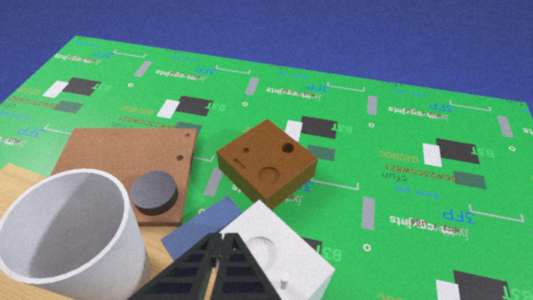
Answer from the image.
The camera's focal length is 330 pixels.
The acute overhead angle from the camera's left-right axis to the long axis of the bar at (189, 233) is 39 deg.
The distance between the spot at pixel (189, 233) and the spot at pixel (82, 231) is 9 centimeters.
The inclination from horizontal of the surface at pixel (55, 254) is 83 deg.
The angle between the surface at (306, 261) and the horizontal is 0 deg.
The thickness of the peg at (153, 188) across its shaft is 5 centimeters.
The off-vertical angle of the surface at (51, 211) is 7 deg.
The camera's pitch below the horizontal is 50 deg.
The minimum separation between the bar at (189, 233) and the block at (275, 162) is 2 centimeters.
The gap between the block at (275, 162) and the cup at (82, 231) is 11 centimeters.
